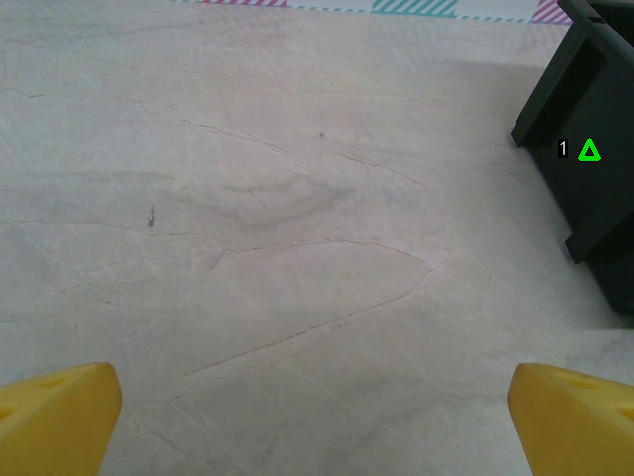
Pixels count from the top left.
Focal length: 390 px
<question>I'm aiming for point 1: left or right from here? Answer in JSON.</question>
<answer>{"result": "right"}</answer>
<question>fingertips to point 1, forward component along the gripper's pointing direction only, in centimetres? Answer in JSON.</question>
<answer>{"result_cm": 12.5}</answer>
